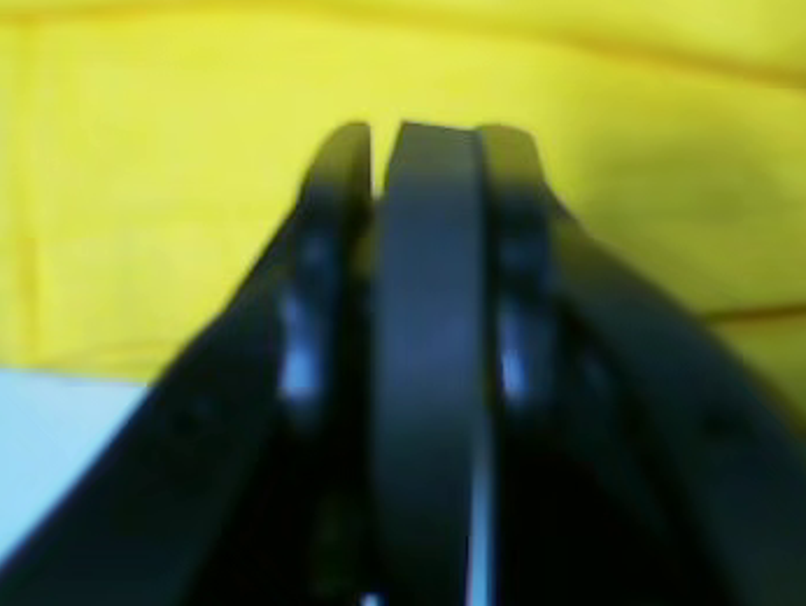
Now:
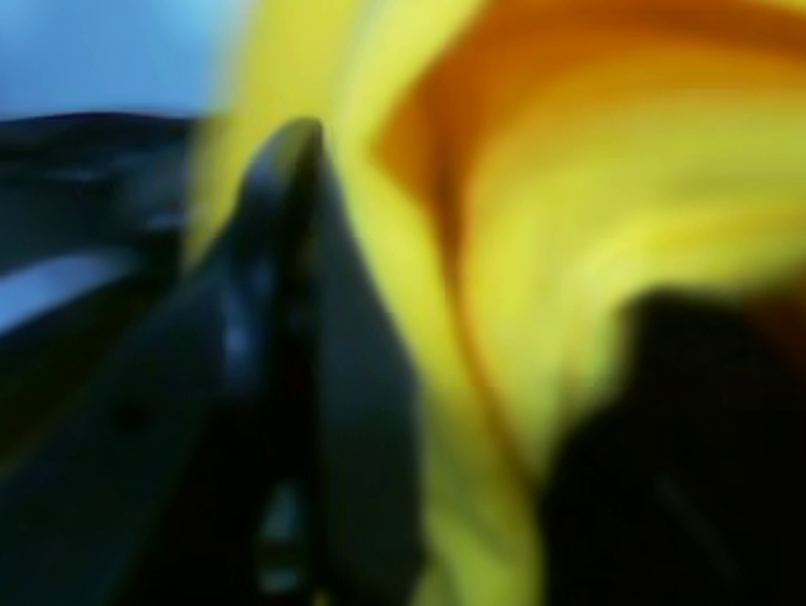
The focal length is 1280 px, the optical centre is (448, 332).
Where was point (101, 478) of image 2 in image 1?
on the gripper
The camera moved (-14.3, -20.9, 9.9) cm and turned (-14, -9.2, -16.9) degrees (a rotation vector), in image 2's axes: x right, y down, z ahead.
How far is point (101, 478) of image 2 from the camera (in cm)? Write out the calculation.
In image 1: it moves with the camera, so can't triangulate
Depth ≈ 7.9 cm
